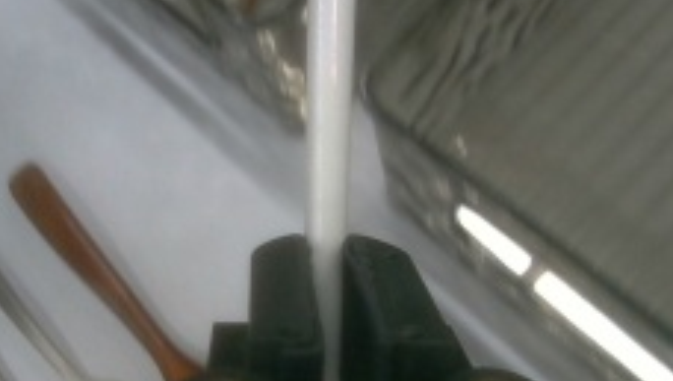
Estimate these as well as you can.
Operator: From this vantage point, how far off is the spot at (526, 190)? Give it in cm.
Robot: 22.6 cm
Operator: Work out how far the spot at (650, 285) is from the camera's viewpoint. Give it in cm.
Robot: 21.1 cm
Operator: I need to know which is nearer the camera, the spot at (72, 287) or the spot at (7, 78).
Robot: the spot at (72, 287)
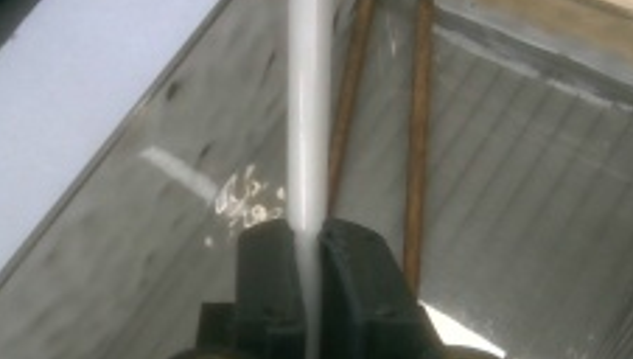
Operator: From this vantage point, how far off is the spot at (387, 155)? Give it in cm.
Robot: 24.8 cm
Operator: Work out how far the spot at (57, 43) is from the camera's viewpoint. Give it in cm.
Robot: 30.6 cm
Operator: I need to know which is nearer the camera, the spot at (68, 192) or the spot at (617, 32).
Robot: the spot at (68, 192)
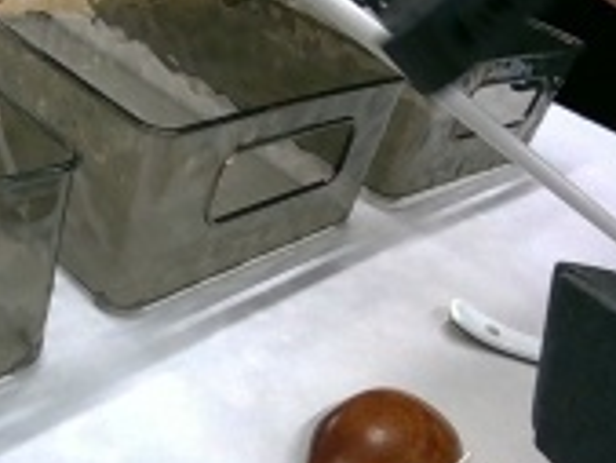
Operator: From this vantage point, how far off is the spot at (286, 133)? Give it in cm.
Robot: 28.9 cm
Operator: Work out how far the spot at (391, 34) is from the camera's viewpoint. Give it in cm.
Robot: 21.8 cm
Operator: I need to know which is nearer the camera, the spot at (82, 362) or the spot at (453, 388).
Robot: the spot at (82, 362)
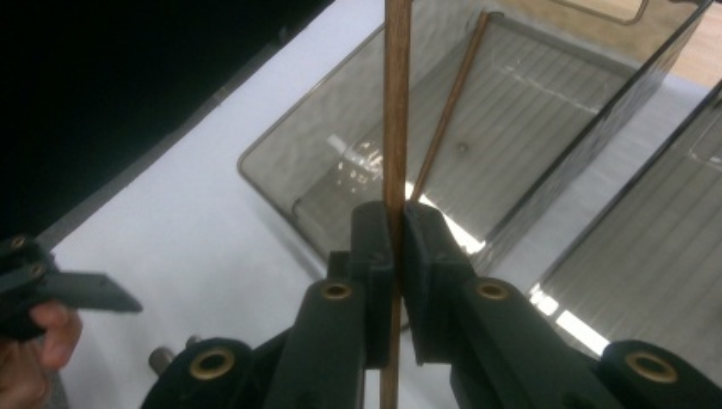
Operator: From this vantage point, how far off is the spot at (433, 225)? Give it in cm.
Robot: 8.4 cm
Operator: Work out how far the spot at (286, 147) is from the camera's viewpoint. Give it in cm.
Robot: 26.5 cm
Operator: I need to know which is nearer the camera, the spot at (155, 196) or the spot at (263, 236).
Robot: the spot at (263, 236)
